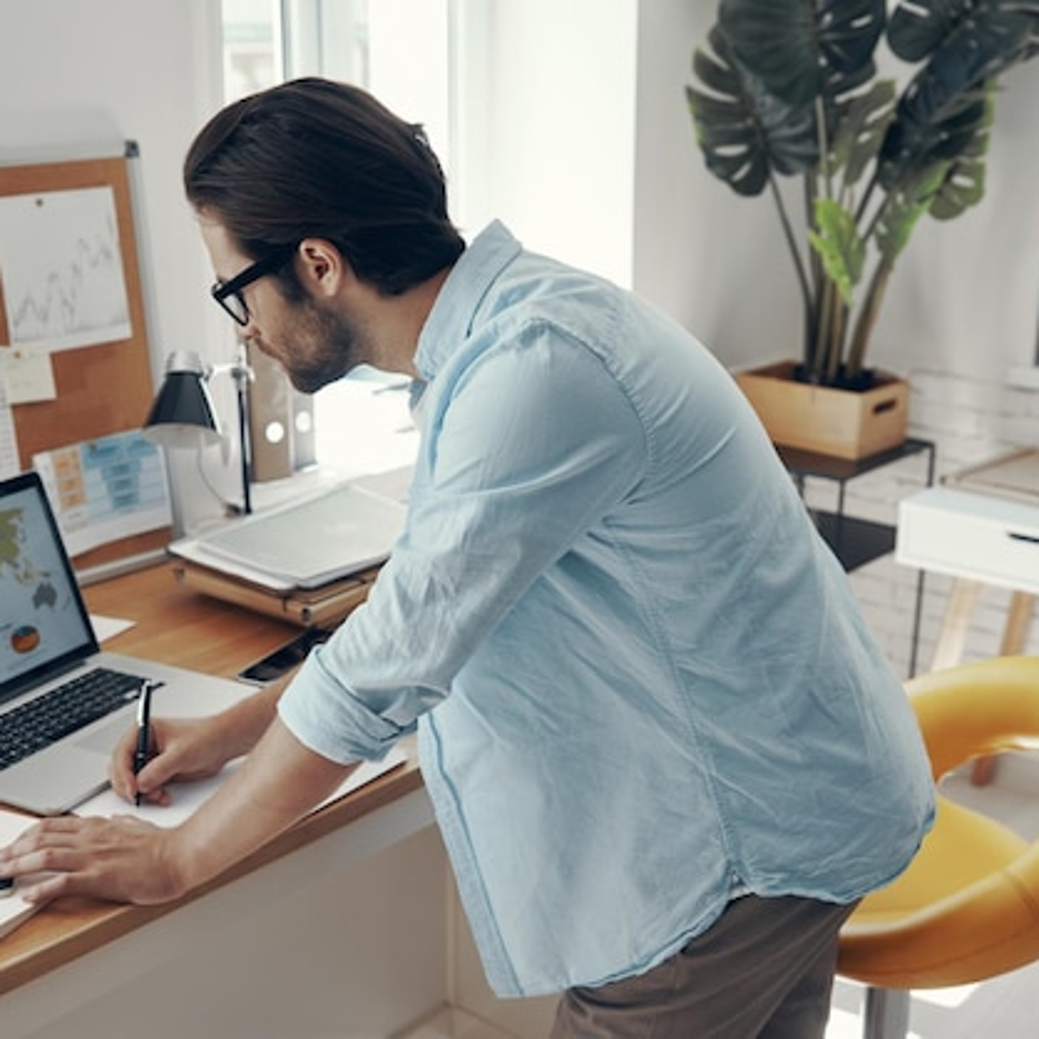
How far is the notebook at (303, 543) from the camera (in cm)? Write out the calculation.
Edges: (212, 569), (404, 504)
Real span across the view ≈ 27.3 cm
Span in pixels = √((404 − 212)² + (569 − 504)²) = 203 px
Focal length ≈ 1600 px
Depth = focal length × real span ÷ span in pixels = 1600 × 27.3 ÷ 203 = 215.2 cm
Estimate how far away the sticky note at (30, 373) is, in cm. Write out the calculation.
Edges: (30, 346), (30, 404)
Real span across the view ≈ 7.6 cm
Span in pixels = 404 − 346 = 58 px
Depth = focal length × real span ÷ span in pixels = 1600 × 7.6 ÷ 58 = 209.7 cm
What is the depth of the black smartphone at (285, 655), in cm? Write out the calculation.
Edges: (249, 681), (331, 630)
Real span across the view ≈ 11.7 cm
Span in pixels = √((331 − 249)² + (681 − 630)²) = 97 px
Depth = focal length × real span ÷ span in pixels = 1600 × 11.7 ÷ 97 = 193.0 cm
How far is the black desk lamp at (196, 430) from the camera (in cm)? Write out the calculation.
Edges: (236, 361), (237, 515)
Real span across the view ≈ 19.5 cm
Span in pixels = √((237 − 236)² + (515 − 361)²) = 154 px
Depth = focal length × real span ÷ span in pixels = 1600 × 19.5 ÷ 154 = 202.6 cm
